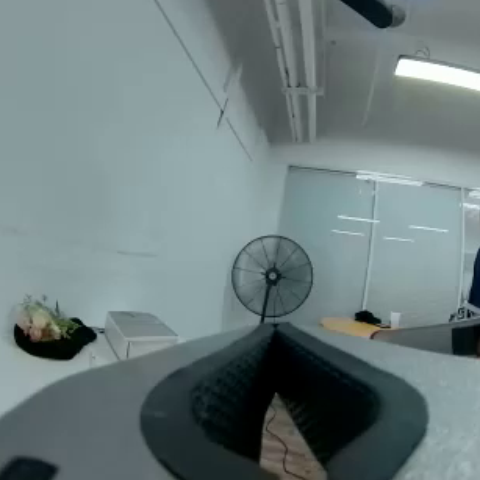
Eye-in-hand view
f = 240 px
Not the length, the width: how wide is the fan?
Roughly 0.83 metres.
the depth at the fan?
Roughly 2.27 metres.
